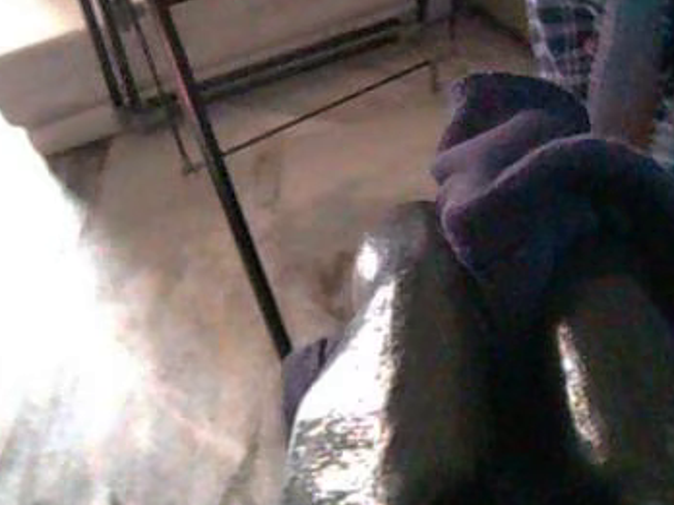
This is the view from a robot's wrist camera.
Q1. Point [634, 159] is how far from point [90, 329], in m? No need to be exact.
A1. 0.96m

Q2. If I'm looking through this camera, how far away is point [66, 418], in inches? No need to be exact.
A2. 35in

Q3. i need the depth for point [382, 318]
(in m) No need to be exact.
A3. 0.07m

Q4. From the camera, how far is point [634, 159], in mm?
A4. 69mm

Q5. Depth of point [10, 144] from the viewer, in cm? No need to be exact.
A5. 126cm

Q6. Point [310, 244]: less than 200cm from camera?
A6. yes

